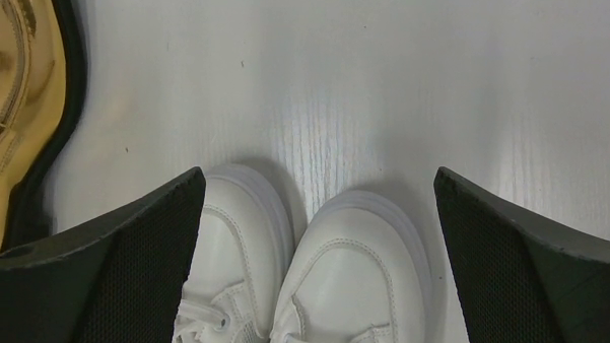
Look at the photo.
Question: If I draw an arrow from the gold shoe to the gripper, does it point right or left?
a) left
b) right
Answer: b

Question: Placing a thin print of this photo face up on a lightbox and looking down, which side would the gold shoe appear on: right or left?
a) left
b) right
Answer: a

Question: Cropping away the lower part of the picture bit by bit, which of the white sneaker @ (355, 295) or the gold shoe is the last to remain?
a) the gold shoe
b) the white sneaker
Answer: a

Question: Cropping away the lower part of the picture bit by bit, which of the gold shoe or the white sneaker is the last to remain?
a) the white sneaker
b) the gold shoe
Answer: b

